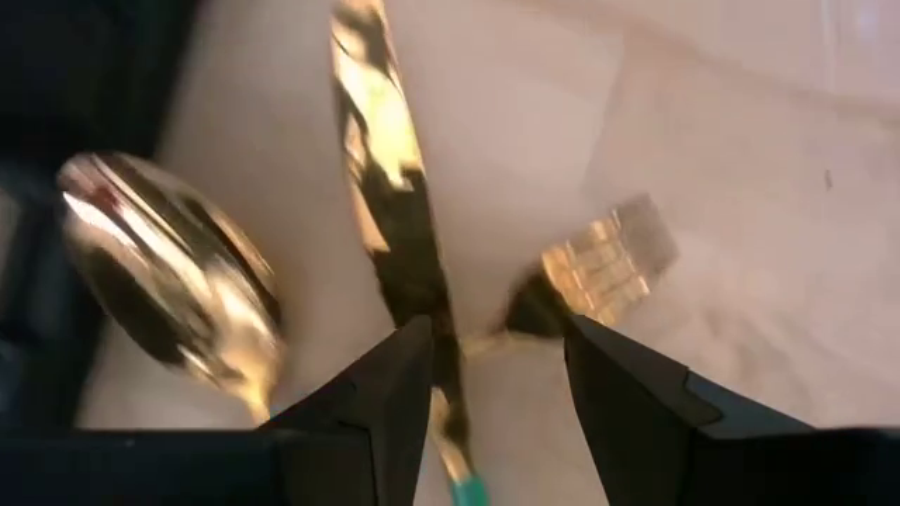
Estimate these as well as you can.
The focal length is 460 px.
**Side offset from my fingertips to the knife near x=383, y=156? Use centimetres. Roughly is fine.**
3 cm left to line up with the knife near x=383, y=156.

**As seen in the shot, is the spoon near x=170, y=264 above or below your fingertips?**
In the shot, the spoon near x=170, y=264 is above the fingertips.

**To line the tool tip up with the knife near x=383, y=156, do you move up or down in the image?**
Looks like up.

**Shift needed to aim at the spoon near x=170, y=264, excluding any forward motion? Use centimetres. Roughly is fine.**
About 8 cm left and 2 cm up.

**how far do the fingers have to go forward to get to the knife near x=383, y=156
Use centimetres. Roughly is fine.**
Roughly 3 cm.

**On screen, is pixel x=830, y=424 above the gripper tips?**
No.

